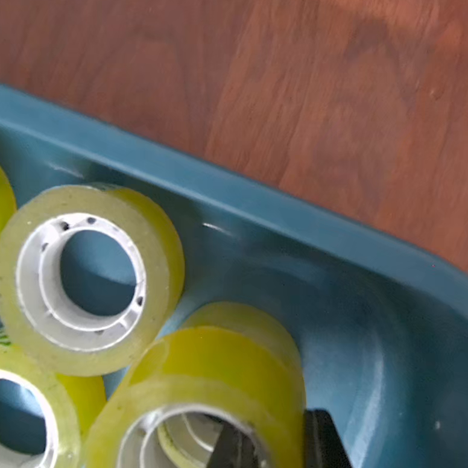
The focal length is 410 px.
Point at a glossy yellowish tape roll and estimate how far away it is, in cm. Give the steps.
Location: (217, 372)
Endpoints: (90, 434), (301, 440)
Apparent size = √((301 - 90)² + (440 - 434)²) = 211 px
True size ≈ 4.3 cm
Depth = focal length × true size / apparent size = 410 × 4.3 / 211 = 8.4 cm
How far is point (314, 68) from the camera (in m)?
0.126
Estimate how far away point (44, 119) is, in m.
0.059
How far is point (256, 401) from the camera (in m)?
0.079
